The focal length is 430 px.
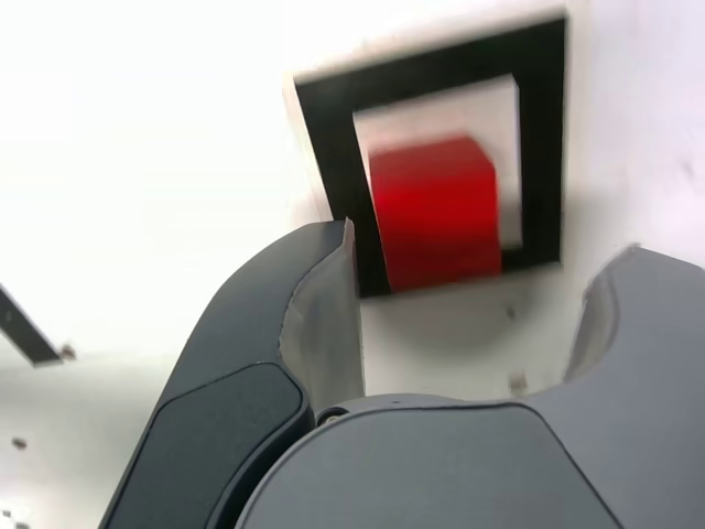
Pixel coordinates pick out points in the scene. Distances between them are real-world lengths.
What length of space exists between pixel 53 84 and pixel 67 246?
0.239ft

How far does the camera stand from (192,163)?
0.572ft

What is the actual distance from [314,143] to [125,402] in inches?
7.80

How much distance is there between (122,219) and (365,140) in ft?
0.368

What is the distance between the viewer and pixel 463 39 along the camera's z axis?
0.149 m

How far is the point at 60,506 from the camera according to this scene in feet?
1.058

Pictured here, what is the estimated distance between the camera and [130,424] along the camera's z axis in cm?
26.8

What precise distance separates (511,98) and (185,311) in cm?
17.6

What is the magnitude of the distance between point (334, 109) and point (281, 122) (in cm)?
2.1

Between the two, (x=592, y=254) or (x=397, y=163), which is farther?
(x=592, y=254)

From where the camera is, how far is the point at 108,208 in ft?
0.610

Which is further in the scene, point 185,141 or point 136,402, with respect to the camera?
point 136,402

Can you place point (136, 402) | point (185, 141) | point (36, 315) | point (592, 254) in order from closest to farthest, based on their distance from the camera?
point (185, 141)
point (592, 254)
point (36, 315)
point (136, 402)

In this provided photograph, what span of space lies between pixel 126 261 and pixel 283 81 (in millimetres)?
113

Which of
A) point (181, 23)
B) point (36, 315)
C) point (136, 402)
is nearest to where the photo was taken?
point (181, 23)

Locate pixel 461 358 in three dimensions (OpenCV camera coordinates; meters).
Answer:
(0.060, 0.051, 0.232)

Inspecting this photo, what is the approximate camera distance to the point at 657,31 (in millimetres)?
147

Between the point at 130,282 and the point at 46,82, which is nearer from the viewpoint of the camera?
the point at 46,82

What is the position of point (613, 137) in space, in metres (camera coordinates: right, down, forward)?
(0.103, -0.050, 0.166)

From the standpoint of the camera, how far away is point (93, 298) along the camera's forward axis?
21.3cm

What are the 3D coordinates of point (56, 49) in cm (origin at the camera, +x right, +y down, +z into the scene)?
(-10.4, -7.7, 15.2)

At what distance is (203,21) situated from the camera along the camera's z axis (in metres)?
0.147

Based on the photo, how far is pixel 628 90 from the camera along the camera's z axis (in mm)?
157
